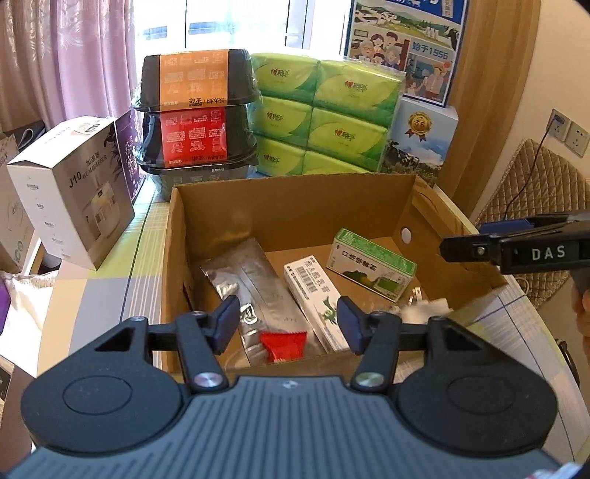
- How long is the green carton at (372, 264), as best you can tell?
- 116 mm
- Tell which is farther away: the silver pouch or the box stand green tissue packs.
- the box stand green tissue packs
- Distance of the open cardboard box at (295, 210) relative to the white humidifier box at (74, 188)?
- 293 mm
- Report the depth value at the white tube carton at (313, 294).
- 291 mm
